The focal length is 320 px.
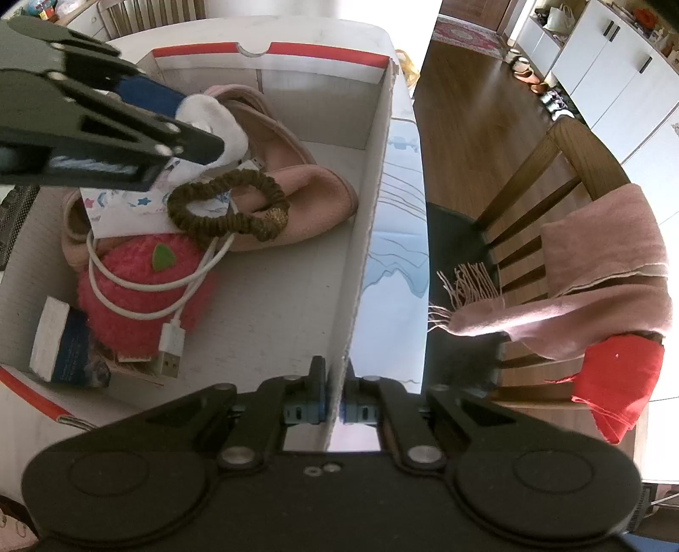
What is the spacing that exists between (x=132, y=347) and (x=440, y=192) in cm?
121.6

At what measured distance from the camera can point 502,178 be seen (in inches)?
48.49

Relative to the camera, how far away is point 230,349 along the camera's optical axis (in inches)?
8.24

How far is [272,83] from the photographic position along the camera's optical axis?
0.21 metres

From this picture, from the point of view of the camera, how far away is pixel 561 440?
51mm

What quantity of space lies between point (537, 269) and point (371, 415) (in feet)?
1.78

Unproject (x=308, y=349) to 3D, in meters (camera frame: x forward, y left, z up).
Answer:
(0.214, 0.019, -0.041)

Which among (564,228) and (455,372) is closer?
(564,228)

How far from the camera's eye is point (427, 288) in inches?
9.52

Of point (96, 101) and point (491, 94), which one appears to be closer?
point (96, 101)

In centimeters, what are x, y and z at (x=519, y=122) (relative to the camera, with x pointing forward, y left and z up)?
(141.5, -106.4, 97.2)

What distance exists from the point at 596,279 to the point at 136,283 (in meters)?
0.48

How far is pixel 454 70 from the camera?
1509 millimetres

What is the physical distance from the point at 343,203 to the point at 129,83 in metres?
0.17

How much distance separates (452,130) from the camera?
129.6 cm

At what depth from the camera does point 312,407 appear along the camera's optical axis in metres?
0.10

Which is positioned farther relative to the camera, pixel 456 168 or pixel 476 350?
pixel 456 168

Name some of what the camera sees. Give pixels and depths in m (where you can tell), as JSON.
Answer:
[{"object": "white USB cable", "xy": [172, 340]}, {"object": "brown scrunchie", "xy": [229, 204], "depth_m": 0.187}, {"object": "red cloth", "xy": [615, 382]}, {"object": "wooden chair", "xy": [565, 170], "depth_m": 1.329}, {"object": "pink scarf", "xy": [603, 263], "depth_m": 0.308}, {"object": "patterned card", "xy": [123, 208], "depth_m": 0.145}]
